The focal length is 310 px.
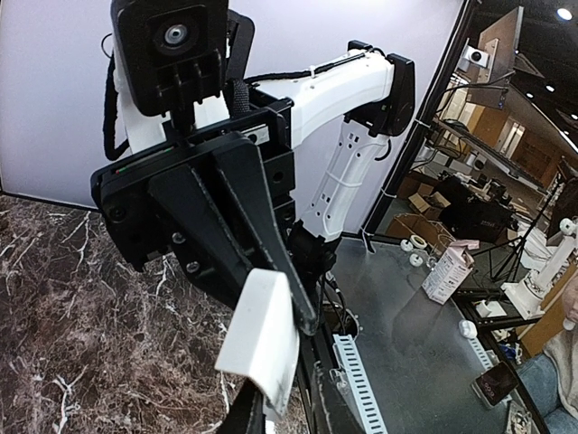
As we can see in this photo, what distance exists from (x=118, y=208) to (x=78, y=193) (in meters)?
0.68

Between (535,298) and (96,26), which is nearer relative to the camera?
(96,26)

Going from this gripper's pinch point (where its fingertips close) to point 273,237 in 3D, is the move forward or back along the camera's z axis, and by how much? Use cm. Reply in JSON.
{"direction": "forward", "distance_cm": 2.0}

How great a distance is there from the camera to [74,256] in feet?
1.56

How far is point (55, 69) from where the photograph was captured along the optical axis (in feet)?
1.58

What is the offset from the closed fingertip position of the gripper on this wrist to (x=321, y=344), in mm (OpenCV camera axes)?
(66, 165, 410)

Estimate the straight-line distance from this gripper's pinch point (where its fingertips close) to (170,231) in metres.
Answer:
0.08

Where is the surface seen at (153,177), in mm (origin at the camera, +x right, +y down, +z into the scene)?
(-52, -16, 119)

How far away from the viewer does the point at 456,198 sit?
318.6 cm

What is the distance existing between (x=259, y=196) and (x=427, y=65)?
2.246 ft

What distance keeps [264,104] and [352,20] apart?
17.14 inches

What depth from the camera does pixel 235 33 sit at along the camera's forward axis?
7.42 inches

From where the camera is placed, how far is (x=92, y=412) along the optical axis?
11.19 inches

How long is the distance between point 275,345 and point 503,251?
13.401ft

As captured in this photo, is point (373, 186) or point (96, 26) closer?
point (96, 26)

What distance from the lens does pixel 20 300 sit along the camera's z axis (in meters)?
0.36

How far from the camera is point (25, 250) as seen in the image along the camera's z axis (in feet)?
1.43

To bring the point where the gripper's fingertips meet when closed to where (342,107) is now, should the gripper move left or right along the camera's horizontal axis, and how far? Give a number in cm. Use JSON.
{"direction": "right", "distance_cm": 6.4}

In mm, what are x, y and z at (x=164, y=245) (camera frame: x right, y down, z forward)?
(-60, 14, 153)

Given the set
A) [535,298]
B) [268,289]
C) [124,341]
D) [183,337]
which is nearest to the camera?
[268,289]

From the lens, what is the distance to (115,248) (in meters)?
0.53

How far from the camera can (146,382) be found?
35.1cm

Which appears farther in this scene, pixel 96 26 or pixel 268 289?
pixel 96 26

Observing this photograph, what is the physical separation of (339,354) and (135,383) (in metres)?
0.33

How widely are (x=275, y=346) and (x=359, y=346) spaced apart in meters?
0.50

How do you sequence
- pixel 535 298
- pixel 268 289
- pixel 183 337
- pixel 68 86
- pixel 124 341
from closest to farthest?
pixel 268 289, pixel 124 341, pixel 183 337, pixel 68 86, pixel 535 298

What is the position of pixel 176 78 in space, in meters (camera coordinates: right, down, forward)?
(-0.037, -0.050, 0.099)
